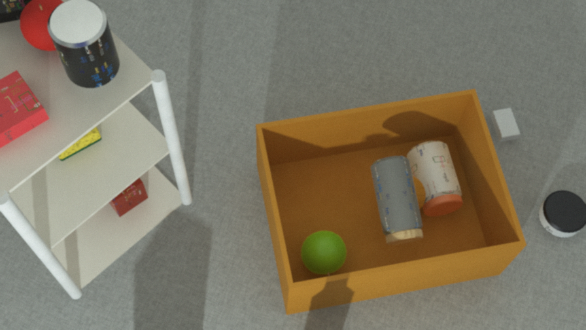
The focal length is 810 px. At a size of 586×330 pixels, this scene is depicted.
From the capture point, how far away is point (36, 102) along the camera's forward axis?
3.500 ft

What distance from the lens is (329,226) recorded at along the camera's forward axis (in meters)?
1.524

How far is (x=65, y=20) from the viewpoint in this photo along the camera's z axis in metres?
1.025

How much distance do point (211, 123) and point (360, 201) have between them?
33.2 centimetres

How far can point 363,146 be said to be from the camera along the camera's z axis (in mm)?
1575

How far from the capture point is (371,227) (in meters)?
1.526

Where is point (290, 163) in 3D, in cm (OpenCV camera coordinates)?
(-0.6, -0.3, 157.5)

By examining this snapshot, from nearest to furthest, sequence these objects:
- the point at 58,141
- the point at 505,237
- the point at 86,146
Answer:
the point at 58,141 → the point at 86,146 → the point at 505,237

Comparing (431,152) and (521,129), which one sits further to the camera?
(521,129)

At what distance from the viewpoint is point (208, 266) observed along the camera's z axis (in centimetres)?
148.8

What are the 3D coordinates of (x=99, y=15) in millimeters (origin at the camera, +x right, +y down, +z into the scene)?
(-245, -189, 1030)

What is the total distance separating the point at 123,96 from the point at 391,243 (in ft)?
1.779

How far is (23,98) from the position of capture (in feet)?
3.506

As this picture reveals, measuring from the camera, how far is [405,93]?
1650 millimetres

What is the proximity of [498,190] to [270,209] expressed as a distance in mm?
396

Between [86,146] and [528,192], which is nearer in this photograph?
[86,146]

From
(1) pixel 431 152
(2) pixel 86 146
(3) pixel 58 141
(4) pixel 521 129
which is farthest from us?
(4) pixel 521 129

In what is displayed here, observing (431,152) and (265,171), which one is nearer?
(265,171)

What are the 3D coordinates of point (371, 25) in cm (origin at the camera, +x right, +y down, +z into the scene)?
(16.6, -29.3, 171.5)

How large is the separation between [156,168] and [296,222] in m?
0.288

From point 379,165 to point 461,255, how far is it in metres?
0.206

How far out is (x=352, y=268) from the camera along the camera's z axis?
4.895ft

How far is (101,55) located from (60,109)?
4.11 inches
